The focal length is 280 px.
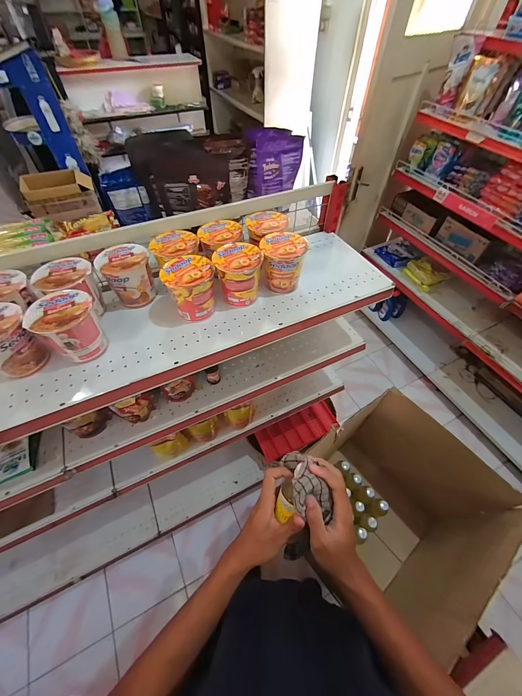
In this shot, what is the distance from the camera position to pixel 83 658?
1043 millimetres

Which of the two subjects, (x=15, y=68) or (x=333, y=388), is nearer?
(x=333, y=388)

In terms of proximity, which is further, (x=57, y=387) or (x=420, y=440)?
(x=420, y=440)

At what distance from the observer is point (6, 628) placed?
1.045 metres

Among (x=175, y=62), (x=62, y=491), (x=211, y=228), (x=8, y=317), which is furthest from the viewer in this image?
(x=175, y=62)

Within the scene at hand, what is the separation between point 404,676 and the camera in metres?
0.326

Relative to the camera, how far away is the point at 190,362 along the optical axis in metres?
0.568

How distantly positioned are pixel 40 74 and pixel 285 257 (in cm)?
200.5

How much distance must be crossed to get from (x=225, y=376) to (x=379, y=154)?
4.734 feet

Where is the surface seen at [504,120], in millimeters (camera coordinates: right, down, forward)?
(950, -885, 1073)

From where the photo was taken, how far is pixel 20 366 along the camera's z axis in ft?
1.674

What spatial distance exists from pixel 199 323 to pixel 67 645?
1.401 metres

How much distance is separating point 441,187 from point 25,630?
2.575 m

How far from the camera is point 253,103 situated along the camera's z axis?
221.6 centimetres

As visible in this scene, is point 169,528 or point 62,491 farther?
point 169,528

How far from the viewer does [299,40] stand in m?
1.818

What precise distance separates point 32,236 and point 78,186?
53.86 inches

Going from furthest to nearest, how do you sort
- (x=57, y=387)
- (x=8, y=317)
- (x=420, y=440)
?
(x=420, y=440), (x=57, y=387), (x=8, y=317)

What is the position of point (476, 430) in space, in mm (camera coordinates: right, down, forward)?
(1224, 471, 1566)

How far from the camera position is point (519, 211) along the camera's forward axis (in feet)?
3.741

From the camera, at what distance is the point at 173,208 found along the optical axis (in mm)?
698

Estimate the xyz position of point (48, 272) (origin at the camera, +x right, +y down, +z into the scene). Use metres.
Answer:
(-0.431, -0.154, 0.559)

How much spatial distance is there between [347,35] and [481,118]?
1.287 meters
